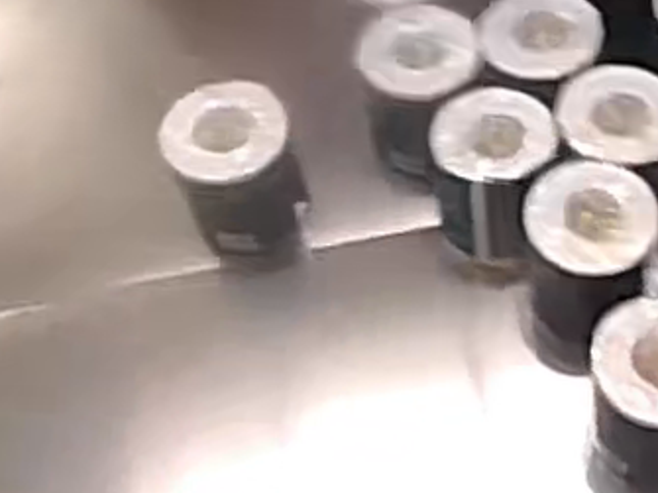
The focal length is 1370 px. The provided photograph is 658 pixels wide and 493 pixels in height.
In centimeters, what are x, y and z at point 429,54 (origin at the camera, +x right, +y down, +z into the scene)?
(7.7, -14.9, 105.2)

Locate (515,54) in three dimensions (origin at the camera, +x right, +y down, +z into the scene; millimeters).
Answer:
(143, -148, 1037)

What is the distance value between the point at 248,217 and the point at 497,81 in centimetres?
22.6

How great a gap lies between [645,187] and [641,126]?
0.174ft

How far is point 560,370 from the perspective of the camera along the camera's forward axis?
3.440 ft

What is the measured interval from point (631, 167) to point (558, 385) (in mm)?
192

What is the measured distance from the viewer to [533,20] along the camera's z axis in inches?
41.20

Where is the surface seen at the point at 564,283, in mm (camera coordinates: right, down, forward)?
(180, 29, 1038)

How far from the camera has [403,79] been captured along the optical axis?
1033mm

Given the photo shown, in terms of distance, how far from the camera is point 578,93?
1004mm

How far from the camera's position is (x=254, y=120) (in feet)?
3.389

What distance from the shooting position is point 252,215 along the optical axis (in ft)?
3.576

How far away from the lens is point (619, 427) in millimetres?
908

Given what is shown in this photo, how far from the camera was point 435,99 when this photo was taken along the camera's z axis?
1.023m

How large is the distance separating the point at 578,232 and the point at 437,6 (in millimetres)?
244

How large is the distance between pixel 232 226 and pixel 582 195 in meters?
0.301

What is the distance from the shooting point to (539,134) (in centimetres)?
99.4

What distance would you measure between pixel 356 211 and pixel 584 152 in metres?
0.243
